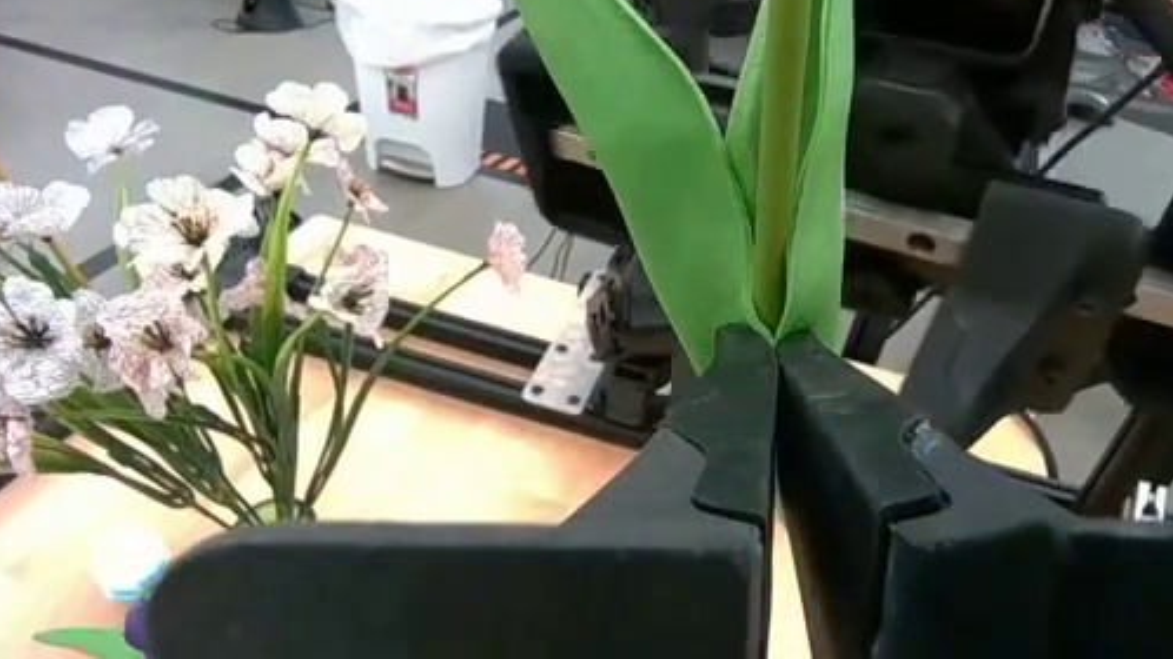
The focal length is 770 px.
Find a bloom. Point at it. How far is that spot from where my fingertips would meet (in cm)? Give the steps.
Where the fingertips would meet: pixel (767, 376), depth ≈ 11.0 cm
Bloom: pixel (12, 354), depth ≈ 21.2 cm
Forward = object depth − fingertip depth = 21.2 − 11.0 = 10.2 cm
Right of the fingertips ≈ -20.2 cm
Down from the fingertips ≈ 1.2 cm
Straight-line distance = √(forward² + right² + down²) = √(10.2² + (-20.2)² + 1.2²) = 22.7 cm
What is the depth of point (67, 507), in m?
0.488
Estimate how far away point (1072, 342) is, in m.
0.142
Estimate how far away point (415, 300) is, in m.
0.700
